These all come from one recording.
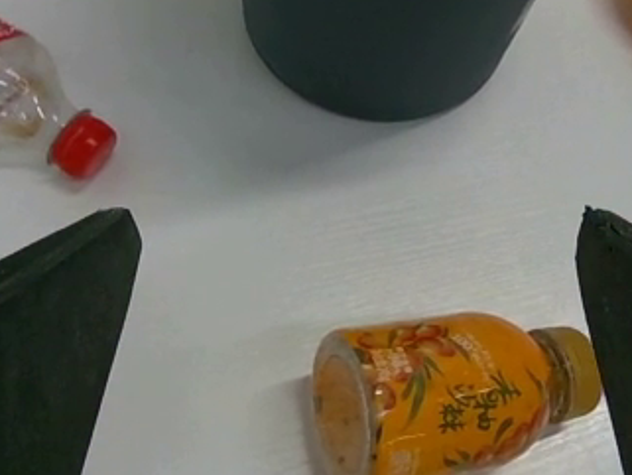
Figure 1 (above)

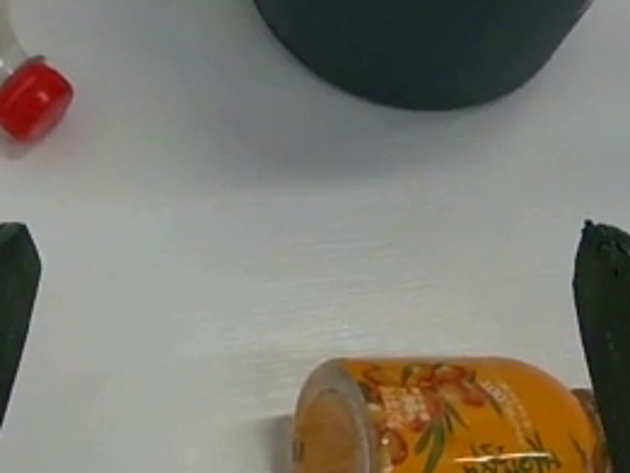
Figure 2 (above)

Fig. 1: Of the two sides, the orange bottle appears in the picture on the right.
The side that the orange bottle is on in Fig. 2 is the right.
